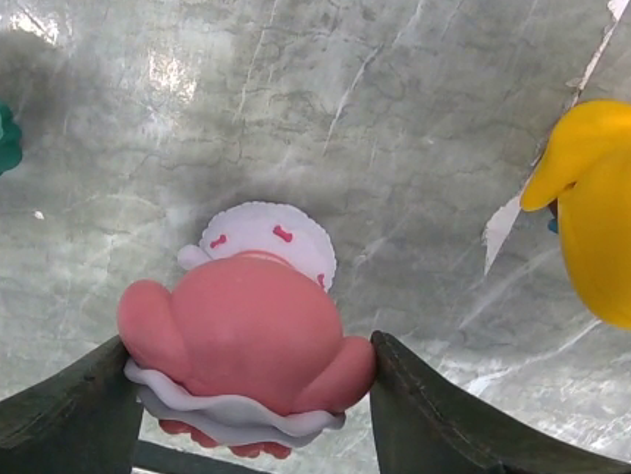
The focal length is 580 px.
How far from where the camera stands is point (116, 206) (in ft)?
0.516

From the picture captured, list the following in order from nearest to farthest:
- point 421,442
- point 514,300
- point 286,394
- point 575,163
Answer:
1. point 421,442
2. point 286,394
3. point 575,163
4. point 514,300

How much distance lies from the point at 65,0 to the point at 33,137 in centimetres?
3.6

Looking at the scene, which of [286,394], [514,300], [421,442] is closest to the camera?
[421,442]

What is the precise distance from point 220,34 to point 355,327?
3.52 inches

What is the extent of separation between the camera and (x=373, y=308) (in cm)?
16.9

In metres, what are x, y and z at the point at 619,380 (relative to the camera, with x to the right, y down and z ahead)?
(0.092, 0.044, 0.177)

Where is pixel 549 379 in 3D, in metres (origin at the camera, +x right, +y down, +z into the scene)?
(0.071, 0.044, 0.178)

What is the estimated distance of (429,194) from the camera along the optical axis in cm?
15.2

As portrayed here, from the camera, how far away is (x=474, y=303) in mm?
167

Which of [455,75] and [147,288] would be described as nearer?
[147,288]

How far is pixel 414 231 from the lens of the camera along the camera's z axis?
0.157 metres

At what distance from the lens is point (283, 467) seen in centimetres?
20.1

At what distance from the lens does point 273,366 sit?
10.8 cm

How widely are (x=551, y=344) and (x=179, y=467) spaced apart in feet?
0.442

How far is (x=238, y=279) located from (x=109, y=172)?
0.061 meters

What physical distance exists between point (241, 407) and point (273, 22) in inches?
3.37

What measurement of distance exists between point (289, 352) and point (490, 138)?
0.246 ft

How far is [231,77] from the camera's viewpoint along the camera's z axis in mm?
140

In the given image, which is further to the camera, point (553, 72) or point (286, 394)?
point (553, 72)

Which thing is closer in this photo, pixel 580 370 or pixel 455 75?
pixel 455 75

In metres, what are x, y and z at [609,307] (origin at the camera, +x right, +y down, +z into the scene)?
(0.055, 0.013, 0.112)

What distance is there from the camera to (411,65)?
138 millimetres
